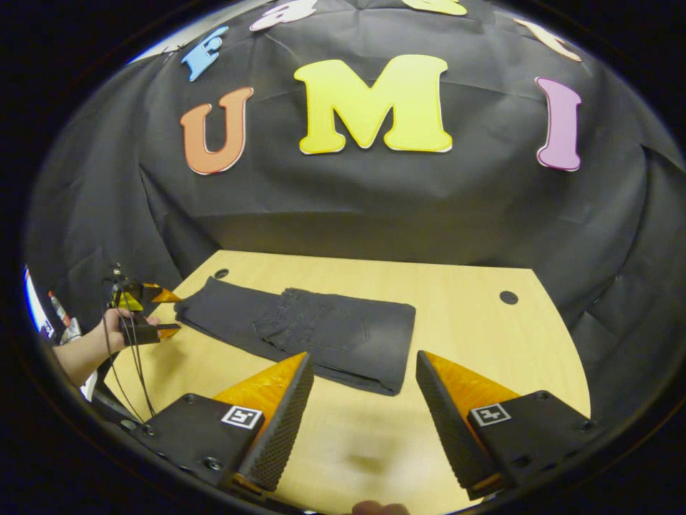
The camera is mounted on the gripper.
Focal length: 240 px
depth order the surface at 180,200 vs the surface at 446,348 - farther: surface at 180,200
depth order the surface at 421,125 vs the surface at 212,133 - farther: surface at 212,133
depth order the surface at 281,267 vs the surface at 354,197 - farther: surface at 281,267
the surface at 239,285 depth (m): 0.621
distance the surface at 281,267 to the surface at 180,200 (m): 0.533
